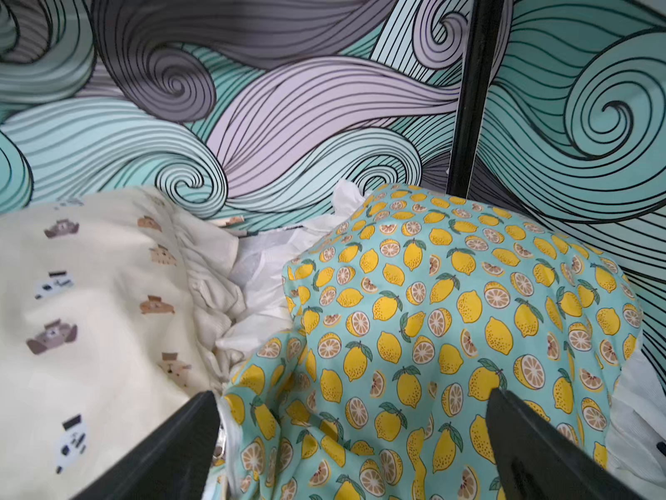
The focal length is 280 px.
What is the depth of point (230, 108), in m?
0.422
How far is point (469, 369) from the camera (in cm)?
21.1
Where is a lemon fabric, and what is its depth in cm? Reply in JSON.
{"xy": [459, 323], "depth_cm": 22.5}
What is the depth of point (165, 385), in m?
0.214
